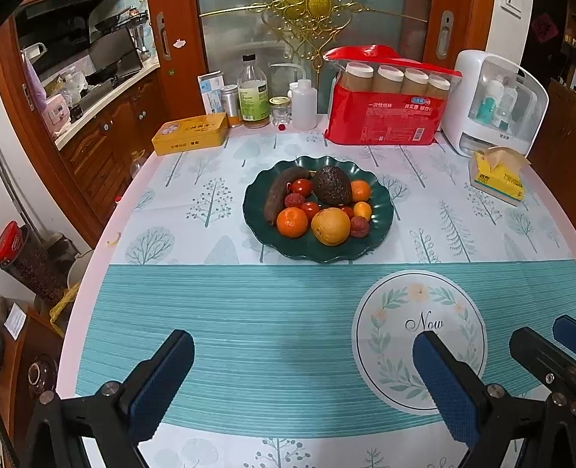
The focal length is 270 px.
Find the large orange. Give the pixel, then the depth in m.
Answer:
[330,226], 0.354 m

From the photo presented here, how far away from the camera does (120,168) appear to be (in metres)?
1.388

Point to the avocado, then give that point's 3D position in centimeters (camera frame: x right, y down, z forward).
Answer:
[331, 185], at (6.5, -7.4, 39.6)

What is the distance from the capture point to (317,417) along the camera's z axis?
23.7 centimetres

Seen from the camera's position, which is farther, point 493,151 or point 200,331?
point 493,151

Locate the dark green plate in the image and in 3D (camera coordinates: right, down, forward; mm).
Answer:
(382, 225), at (143, -14, 386)

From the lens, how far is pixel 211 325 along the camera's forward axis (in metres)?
0.315

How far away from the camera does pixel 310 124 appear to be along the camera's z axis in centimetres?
62.0

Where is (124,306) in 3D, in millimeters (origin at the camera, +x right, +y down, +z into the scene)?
(-249, 103, 333)

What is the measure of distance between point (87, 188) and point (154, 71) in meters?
1.192

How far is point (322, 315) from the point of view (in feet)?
1.046

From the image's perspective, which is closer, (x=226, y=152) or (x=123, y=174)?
(x=226, y=152)

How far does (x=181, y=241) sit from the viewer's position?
0.408 meters

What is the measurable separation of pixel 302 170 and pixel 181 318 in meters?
0.316

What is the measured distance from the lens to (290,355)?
0.286m

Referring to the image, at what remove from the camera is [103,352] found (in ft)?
0.932

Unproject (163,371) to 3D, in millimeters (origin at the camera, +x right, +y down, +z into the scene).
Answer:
(-46, 48, 78)

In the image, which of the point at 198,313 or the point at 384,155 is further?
the point at 384,155

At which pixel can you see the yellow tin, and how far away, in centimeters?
(190, 133), 56.5 centimeters

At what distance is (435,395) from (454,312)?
29.4 centimetres

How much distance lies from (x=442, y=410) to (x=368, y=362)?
22.7 centimetres

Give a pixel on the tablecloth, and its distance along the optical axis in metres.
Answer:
[259,320], 0.317 metres
